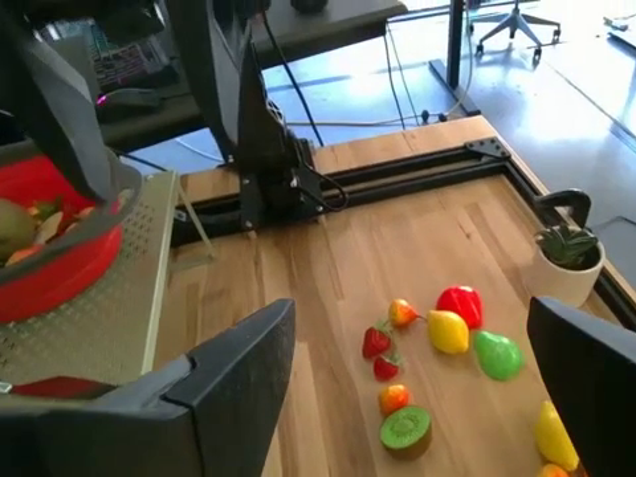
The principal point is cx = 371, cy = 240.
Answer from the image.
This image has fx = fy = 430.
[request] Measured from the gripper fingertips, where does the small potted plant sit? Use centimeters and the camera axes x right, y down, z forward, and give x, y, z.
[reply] 19.4, 2.3, 37.1
